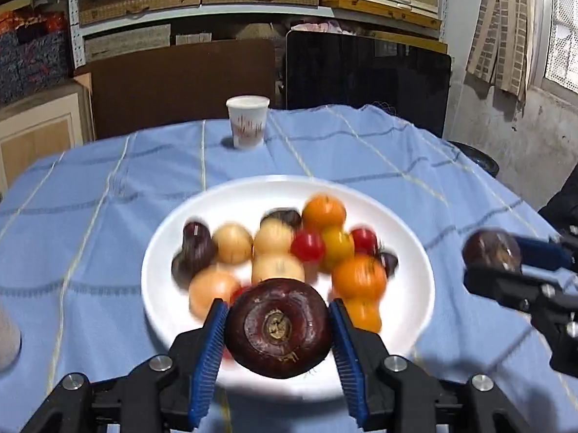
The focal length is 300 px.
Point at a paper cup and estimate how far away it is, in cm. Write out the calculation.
Position in the image: (248, 120)
Edge pixels: (229, 122), (266, 122)
Size in the image = 266 − 229 = 37 px
Physical size ≈ 6.2 cm
Distance from the camera = focal length × physical size / size in the image = 300 × 6.2 / 37 = 50.3 cm
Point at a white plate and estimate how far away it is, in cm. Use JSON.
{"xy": [157, 272], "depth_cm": 24.3}
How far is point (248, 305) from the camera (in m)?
0.112
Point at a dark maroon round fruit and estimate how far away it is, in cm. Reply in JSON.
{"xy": [276, 321], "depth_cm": 10.8}
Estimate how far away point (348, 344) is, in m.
0.091
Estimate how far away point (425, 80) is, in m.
1.348
